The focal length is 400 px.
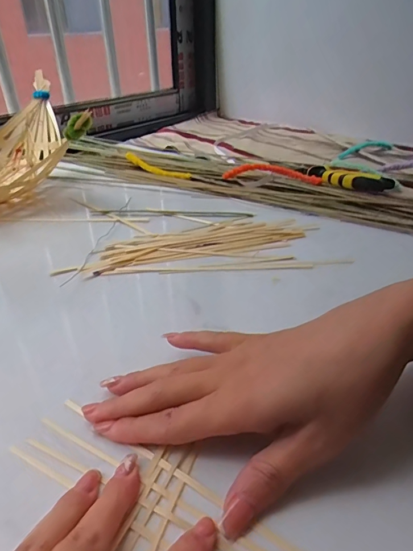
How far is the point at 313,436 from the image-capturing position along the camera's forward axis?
17.5 centimetres

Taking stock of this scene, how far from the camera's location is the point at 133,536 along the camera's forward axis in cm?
17.2

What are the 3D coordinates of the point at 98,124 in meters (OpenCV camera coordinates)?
(-0.197, -0.275, 0.728)

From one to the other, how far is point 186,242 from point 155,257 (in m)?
0.04

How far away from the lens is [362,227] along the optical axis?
1.368 feet

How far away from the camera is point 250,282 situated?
0.34 metres

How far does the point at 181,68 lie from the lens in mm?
814

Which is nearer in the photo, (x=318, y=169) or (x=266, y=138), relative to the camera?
(x=318, y=169)

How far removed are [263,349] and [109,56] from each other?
763mm

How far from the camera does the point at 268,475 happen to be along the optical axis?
177 millimetres

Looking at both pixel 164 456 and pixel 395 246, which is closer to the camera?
pixel 164 456

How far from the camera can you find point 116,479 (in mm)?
185

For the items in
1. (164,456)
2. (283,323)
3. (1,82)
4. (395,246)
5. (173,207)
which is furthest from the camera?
(1,82)

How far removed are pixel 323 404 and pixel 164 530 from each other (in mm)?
88

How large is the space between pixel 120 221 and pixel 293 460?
1.056 feet

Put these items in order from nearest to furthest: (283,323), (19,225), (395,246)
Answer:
(283,323), (395,246), (19,225)

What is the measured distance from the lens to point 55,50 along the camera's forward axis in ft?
2.29

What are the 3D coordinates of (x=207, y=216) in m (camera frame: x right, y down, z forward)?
(0.001, -0.066, 0.444)

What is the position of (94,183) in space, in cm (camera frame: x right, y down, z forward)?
(-15.2, -12.4, 53.9)

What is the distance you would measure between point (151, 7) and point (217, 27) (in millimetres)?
144

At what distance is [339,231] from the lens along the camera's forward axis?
410 mm

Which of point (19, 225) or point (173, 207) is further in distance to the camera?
point (173, 207)

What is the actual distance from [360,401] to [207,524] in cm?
8.5
